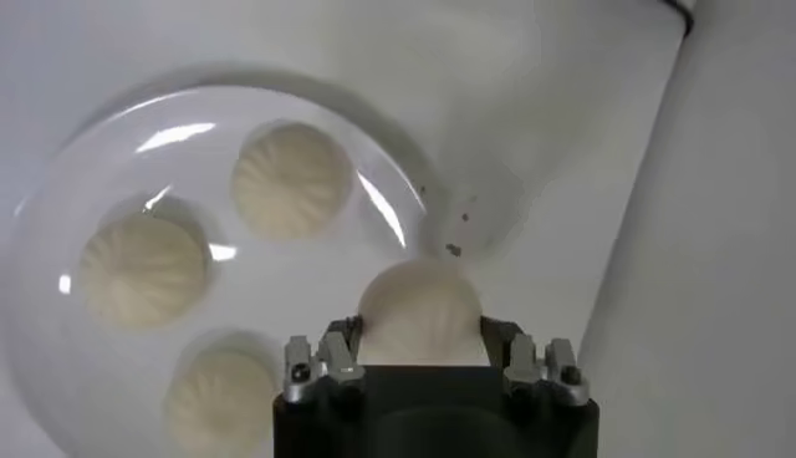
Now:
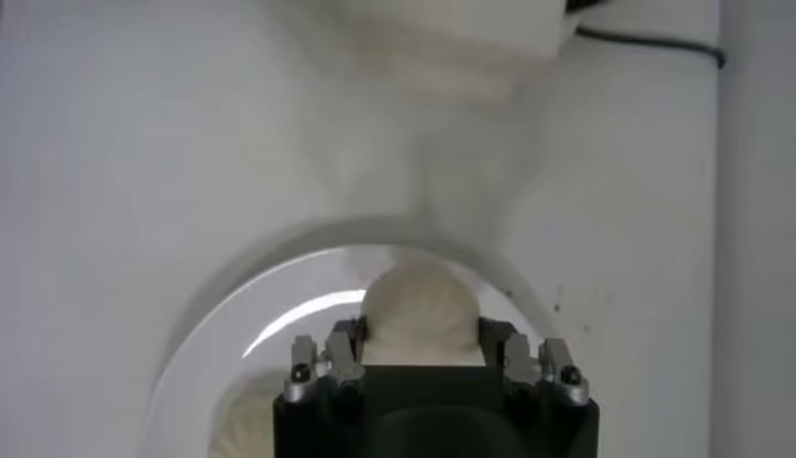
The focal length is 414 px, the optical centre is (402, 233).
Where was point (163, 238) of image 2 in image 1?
[84, 38]
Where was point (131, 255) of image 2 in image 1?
[45, 46]
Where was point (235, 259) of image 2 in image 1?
[156, 82]
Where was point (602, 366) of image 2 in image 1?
[491, 284]
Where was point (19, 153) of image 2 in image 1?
out of view
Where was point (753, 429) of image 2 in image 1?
[604, 368]
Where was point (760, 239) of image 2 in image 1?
[664, 203]
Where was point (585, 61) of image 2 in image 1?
out of view
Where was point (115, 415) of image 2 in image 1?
[0, 200]
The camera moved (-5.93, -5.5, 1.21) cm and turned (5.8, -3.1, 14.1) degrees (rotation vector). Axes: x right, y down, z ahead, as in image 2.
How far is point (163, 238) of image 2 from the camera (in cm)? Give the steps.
Match in image 1: (84, 38)
Lens distortion: small
With the camera's turn undone = (84, 38) rotated by (-5.8, 3.1, -14.1) degrees = (97, 167)
Disparity in y = 167 - 238 = -71 px
Pixels from centre = 167 - 233 = -66 px
Depth = (focal length × move down - pixels from centre × move ahead) / disparity = (414 × (-5.5) - (-66) × 1.21) / (-71) = (-2277 - (-79.86)) / (-71) = -2197.14 / (-71) = 30.9 cm
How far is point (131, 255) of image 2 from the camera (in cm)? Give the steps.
Match in image 1: (45, 46)
Lens distortion: small
With the camera's turn undone = (45, 46) rotated by (-5.8, 3.1, -14.1) degrees = (65, 183)
Disparity in y = 183 - 255 = -72 px
Pixels from centre = 183 - 233 = -50 px
Depth = (focal length × move down - pixels from centre × move ahead) / disparity = (414 × (-5.5) - (-50) × 1.21) / (-72) = (-2277 - (-60.5)) / (-72) = -2216.5 / (-72) = 30.8 cm
